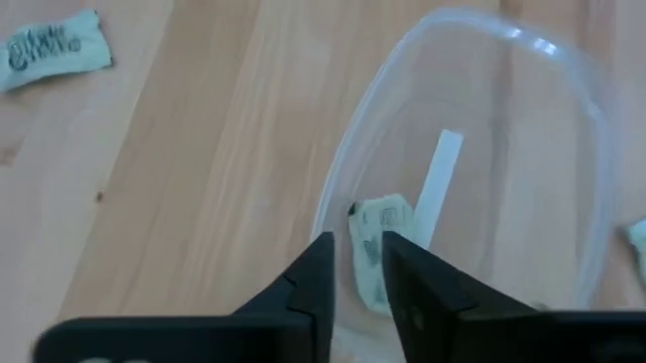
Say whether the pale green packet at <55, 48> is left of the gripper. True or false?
true

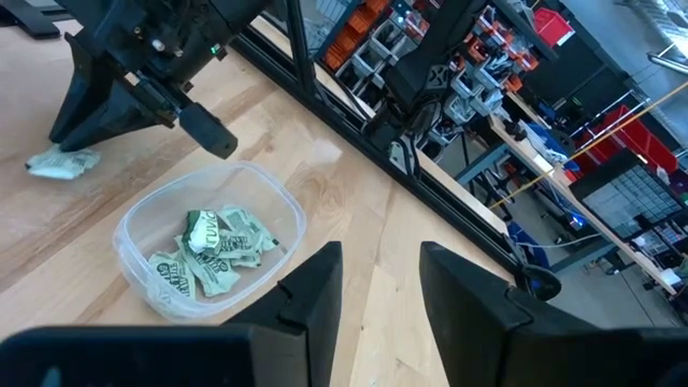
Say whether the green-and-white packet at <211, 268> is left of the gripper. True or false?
true

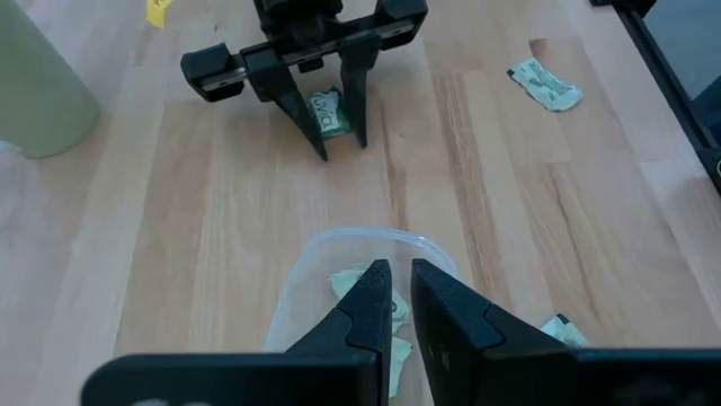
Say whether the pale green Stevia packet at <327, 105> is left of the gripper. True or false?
true

